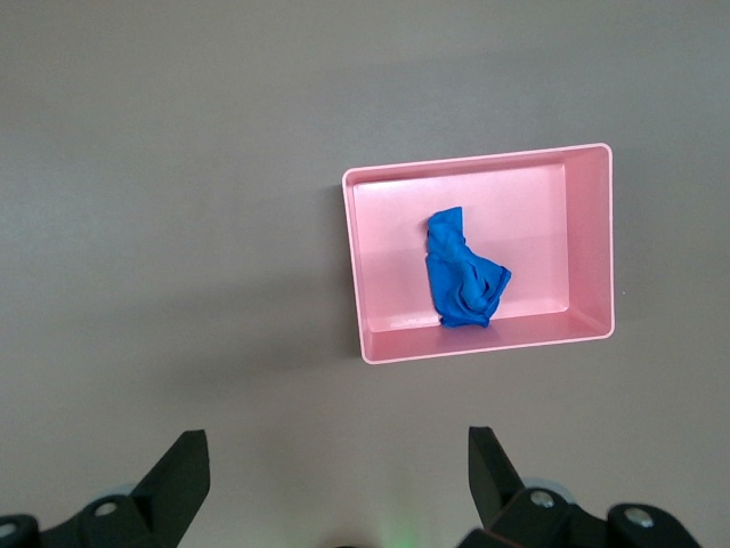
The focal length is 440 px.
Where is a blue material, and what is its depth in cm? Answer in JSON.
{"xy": [468, 282], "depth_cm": 56.3}
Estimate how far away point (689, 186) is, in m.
0.612
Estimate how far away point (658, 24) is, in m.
0.576
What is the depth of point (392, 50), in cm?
57.6
